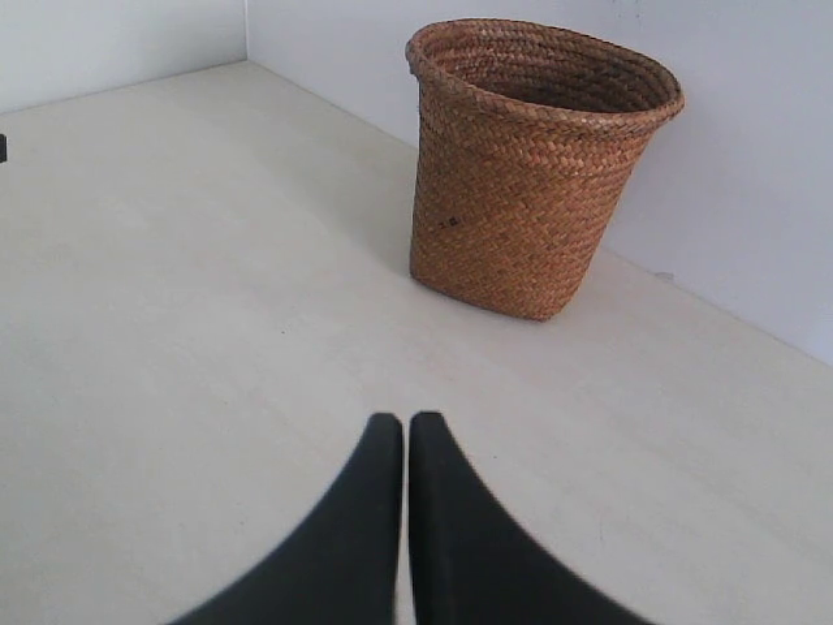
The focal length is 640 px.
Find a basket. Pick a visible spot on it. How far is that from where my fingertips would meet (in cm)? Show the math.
Where the fingertips would meet: at (412, 456), depth: about 12.0 cm
Basket: at (521, 195), depth: about 56.1 cm
Ahead = object depth - fingertip depth = 56.1 - 12.0 = 44.1 cm
Right of the fingertips: about 9.3 cm
Down from the fingertips: about -11.1 cm
Distance = sqrt(ahead^2 + right^2 + down^2) = sqrt(44.1^2 + 9.3^2 + (-11.1)^2) = 46.4 cm
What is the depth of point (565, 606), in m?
0.06
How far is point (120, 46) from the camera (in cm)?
97.3
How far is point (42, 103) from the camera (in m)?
0.93
